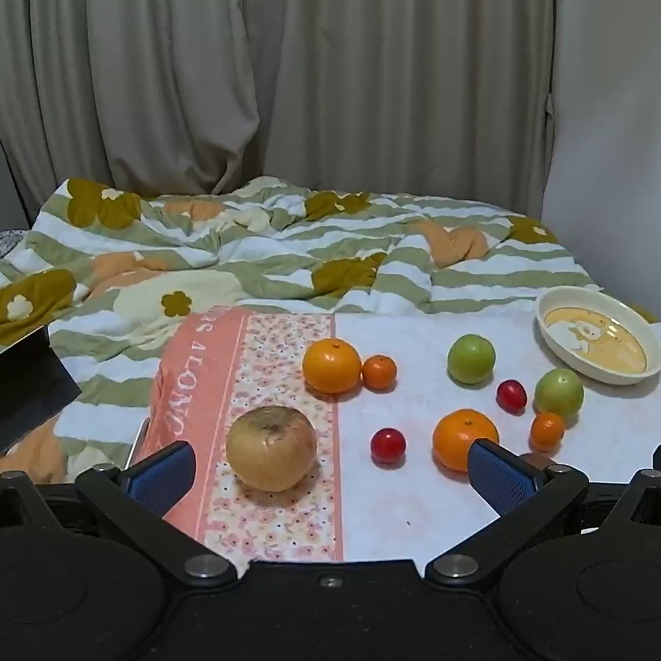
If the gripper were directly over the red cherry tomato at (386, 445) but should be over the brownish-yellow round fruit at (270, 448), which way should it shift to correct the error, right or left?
left
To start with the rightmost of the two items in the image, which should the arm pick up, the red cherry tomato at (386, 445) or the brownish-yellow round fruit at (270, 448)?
the red cherry tomato
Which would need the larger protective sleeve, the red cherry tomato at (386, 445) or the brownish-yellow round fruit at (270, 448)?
the brownish-yellow round fruit
